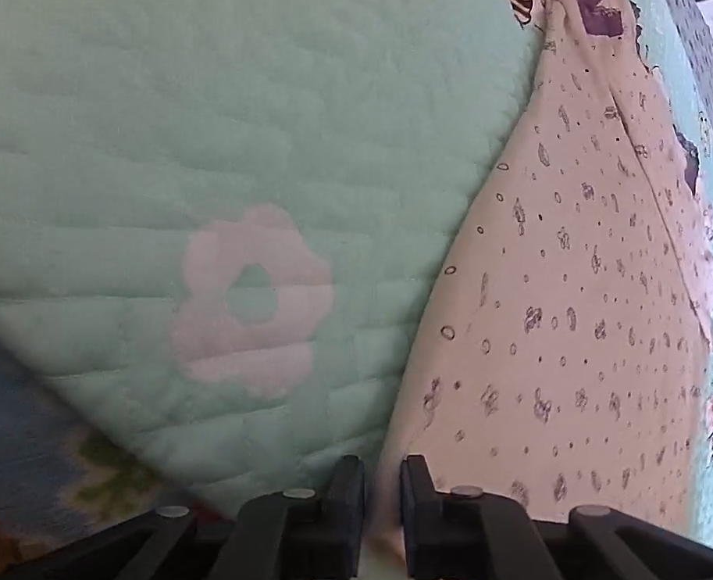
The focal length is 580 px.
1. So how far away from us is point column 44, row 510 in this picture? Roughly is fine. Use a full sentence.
Point column 44, row 510 is at a depth of 11 centimetres.
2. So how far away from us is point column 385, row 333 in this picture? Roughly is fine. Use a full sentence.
Point column 385, row 333 is at a depth of 19 centimetres.
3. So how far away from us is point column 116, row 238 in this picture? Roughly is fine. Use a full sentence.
Point column 116, row 238 is at a depth of 12 centimetres.
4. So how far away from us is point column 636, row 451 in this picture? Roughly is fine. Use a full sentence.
Point column 636, row 451 is at a depth of 35 centimetres.
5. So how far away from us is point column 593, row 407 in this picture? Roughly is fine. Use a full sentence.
Point column 593, row 407 is at a depth of 30 centimetres.
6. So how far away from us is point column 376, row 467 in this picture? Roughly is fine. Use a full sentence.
Point column 376, row 467 is at a depth of 17 centimetres.
